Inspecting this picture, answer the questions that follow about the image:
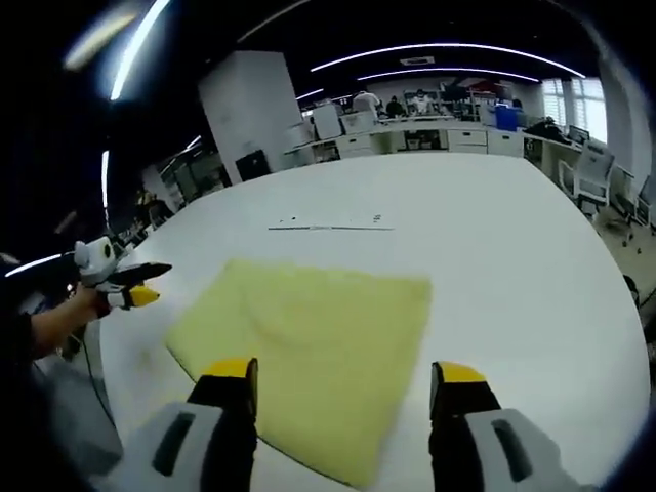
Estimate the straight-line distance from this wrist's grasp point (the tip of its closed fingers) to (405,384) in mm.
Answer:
73

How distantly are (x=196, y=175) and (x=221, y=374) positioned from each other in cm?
635.2

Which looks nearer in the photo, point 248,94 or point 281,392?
point 281,392

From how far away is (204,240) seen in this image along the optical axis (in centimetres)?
58.5

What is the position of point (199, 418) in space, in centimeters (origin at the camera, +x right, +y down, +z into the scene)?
(-4.8, 5.4, 4.8)

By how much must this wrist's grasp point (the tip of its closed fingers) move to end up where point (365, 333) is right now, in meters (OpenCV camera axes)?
(0.015, 0.017, 0.080)

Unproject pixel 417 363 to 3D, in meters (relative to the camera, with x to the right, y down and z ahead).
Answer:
(0.071, 0.092, 0.172)

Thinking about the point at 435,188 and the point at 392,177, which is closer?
the point at 435,188

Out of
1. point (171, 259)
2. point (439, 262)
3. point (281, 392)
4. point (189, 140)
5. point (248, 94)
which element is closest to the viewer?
point (281, 392)

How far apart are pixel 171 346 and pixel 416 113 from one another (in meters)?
6.127

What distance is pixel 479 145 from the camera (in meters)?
1.489

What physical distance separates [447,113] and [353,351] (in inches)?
238.79

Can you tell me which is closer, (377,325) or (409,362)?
(409,362)

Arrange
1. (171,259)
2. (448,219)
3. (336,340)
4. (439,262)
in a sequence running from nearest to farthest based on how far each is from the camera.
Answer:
(336,340) → (439,262) → (448,219) → (171,259)

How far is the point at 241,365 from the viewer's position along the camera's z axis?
0.088m

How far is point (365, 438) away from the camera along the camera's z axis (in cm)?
12.6

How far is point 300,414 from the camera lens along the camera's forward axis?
153 mm

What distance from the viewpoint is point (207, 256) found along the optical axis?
47.5 centimetres

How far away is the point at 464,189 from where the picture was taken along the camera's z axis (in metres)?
0.426

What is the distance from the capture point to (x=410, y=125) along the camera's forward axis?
6.453 ft

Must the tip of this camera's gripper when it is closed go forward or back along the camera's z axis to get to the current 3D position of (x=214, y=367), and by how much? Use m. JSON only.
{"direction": "back", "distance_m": 0.045}

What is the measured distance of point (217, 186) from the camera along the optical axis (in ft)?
15.159

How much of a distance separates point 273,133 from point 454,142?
2.240 metres

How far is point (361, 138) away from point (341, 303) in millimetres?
2153

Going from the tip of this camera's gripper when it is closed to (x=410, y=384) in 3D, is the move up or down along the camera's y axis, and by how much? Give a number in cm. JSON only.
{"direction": "down", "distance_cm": 5.1}

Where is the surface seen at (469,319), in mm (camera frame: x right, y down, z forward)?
(134, 59, 189)

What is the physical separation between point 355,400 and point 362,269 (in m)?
0.178
